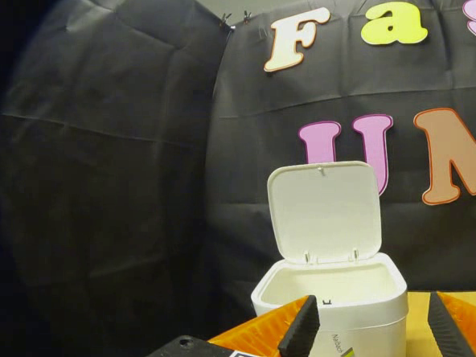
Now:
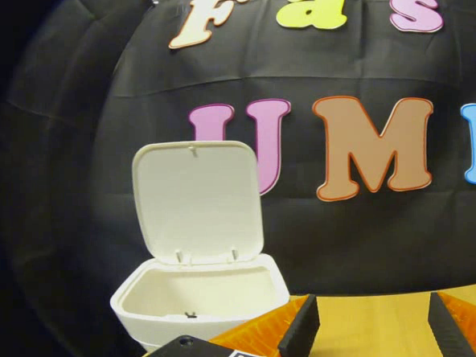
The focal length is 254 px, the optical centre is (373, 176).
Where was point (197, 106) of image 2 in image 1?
[305, 124]
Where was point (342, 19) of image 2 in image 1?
[424, 32]
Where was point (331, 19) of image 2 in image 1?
[413, 33]
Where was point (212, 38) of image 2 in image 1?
[305, 60]
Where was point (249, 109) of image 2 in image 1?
[355, 125]
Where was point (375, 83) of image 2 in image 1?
[467, 92]
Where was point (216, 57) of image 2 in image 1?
[314, 78]
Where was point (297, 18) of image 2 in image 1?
[382, 35]
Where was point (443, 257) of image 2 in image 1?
out of view
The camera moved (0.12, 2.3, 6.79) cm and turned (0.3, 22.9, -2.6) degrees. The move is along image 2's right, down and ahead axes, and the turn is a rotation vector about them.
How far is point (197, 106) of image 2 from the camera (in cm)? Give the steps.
Same point in image 1: (305, 124)
Lens distortion: too large to triangulate
Estimated depth ≈ 58.0 cm
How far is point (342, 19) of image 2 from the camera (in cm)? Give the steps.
Same point in image 1: (424, 32)
Lens distortion: too large to triangulate
Estimated depth ≈ 64.9 cm
